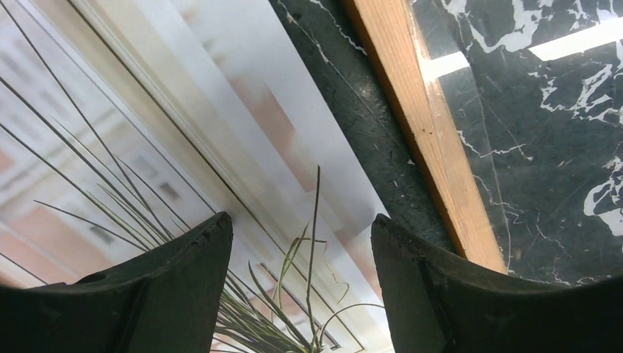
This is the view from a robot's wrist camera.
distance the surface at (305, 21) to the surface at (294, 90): 24mm
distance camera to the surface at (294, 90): 121mm
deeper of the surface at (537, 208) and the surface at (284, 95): The surface at (537, 208)
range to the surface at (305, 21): 112mm
